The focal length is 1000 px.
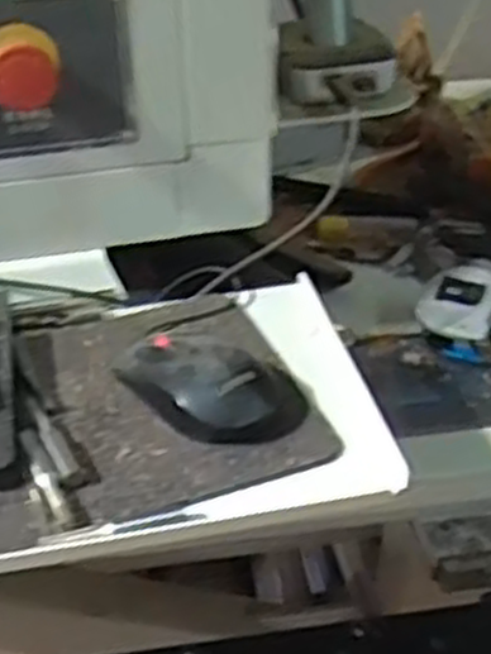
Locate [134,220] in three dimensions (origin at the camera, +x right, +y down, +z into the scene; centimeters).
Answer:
(-7.5, -7.1, 68.3)

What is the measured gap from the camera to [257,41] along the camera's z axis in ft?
2.048

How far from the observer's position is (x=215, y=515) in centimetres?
50.8

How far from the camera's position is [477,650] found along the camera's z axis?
711mm

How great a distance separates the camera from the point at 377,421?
55.5 cm

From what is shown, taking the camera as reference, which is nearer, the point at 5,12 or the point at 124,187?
the point at 5,12

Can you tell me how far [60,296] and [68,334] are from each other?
3.7 centimetres

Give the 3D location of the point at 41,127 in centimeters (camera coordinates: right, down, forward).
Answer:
(-12.6, -12.3, 62.4)

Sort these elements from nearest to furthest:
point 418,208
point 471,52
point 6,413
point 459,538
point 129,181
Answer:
point 6,413
point 129,181
point 418,208
point 459,538
point 471,52

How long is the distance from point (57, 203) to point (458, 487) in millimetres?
331

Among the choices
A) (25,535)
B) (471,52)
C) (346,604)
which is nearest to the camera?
(25,535)

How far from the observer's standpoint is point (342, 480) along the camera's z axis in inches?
20.70

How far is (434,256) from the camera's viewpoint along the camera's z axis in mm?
877

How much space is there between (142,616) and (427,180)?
0.609 m

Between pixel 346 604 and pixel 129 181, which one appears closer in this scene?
pixel 129 181

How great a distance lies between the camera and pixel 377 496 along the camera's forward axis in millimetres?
515

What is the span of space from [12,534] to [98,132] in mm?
271

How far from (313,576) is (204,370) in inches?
42.39

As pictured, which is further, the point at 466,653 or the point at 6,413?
the point at 466,653

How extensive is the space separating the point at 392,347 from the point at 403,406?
58 mm

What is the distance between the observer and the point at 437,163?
1.004m

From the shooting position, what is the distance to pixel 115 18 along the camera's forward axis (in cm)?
60.6

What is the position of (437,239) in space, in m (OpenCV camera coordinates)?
(0.173, -0.078, 0.917)
